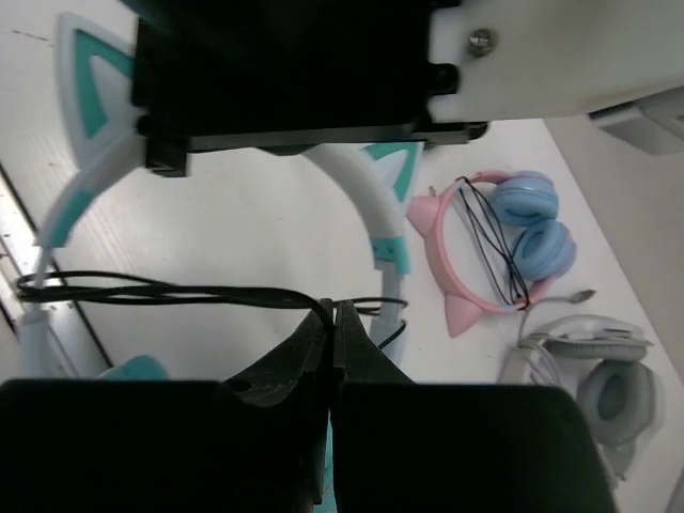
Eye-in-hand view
Prompt: Check: the point at (x=460, y=321) nearer than 80 centimeters to camera?
Response: Yes.

Prompt: Say how far the point at (x=141, y=350) is from the point at (x=626, y=53). A rough figure will do.
Response: 36 centimeters.

Prompt: Compute the depth of the point at (x=626, y=53) in camera coordinates. A rough figure will do.
Response: 7 centimeters.

